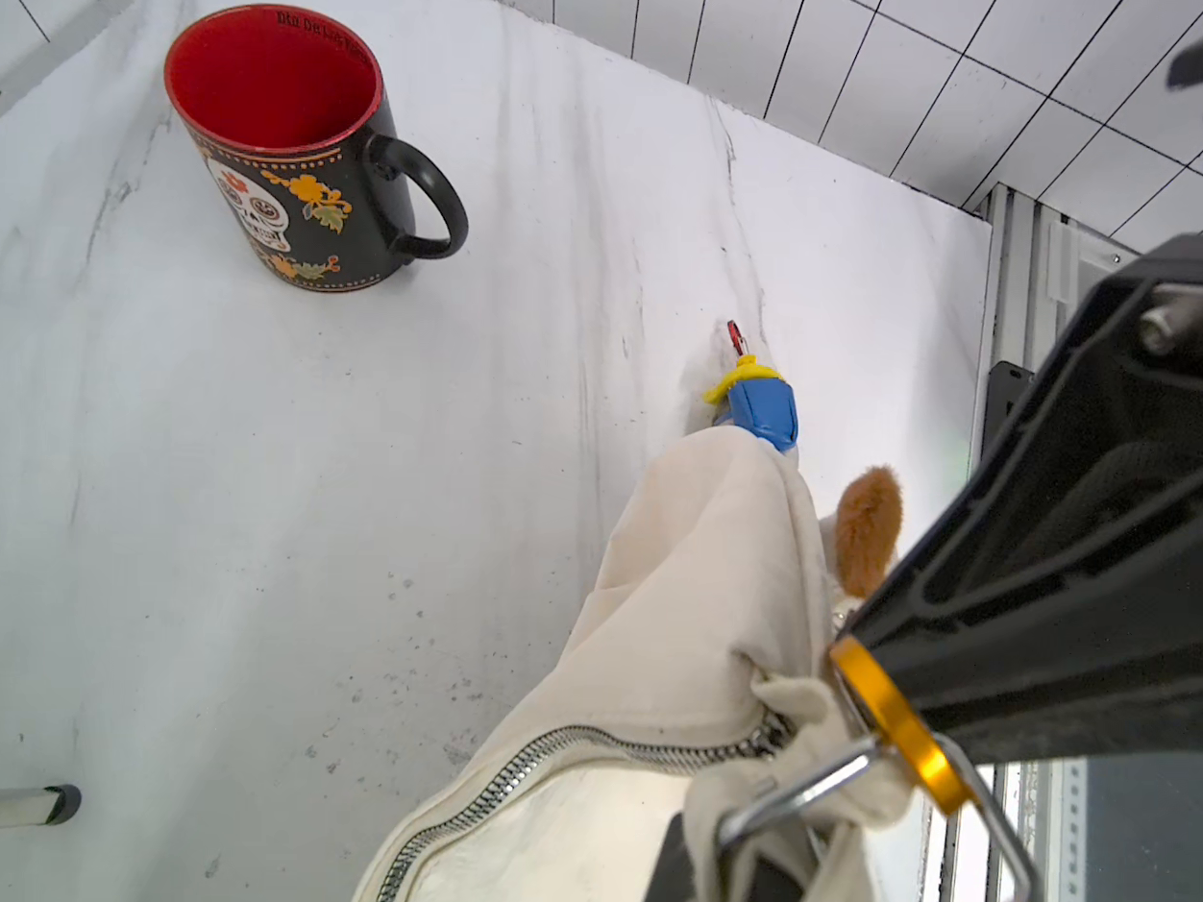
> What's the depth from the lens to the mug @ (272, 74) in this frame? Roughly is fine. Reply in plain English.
Roughly 371 millimetres from the viewpoint.
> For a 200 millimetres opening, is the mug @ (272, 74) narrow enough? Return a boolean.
True
